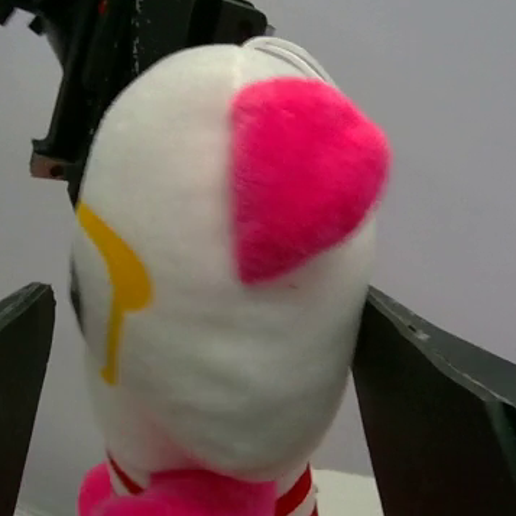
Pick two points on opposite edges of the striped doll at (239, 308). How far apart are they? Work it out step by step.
Real size ≈ 6.5 cm
Edges: (73, 281), (357, 328)
Size in the image = √((357 - 73)² + (328 - 281)²) = 288 px
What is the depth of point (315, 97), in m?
0.109
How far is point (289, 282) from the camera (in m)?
0.113
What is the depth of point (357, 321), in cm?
12.8
